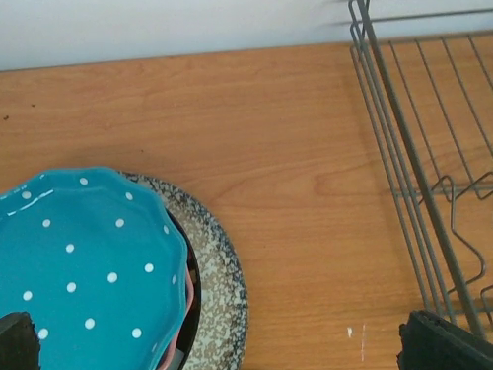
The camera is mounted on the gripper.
how far do I still have to push forward to be even with the blue dotted plate at 80,248
Use inches. Answer in a sentence.
=> The forward offset of the blue dotted plate at 80,248 from the gripper's fingertips along the gripper's axis is 7.6 in.
In the left-right direction, how far is the blue dotted plate at 80,248 from the fingers (inches)? Answer in a sentence.
=> The side-to-side move that centers the gripper on the blue dotted plate at 80,248 is 4.3 in to the left.
